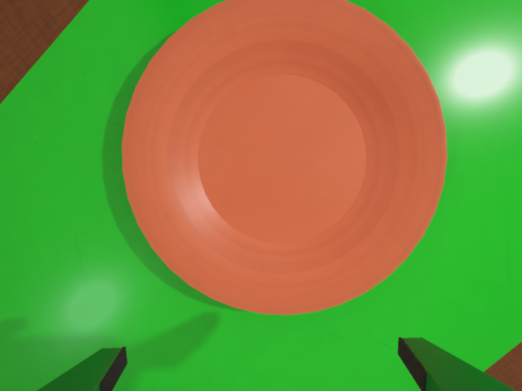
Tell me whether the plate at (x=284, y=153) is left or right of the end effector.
For the plate, it's right.
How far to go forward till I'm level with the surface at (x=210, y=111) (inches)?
The surface at (x=210, y=111) is 3.7 inches ahead.
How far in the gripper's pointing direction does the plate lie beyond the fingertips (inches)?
3.7 inches in the pointing direction.
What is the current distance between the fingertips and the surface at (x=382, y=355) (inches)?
It measures 5.6 inches.
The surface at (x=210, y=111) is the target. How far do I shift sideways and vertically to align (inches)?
Move the gripper 1.1 inches to the left and 3.4 inches up.
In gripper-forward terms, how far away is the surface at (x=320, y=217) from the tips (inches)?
Close to 3.7 inches.
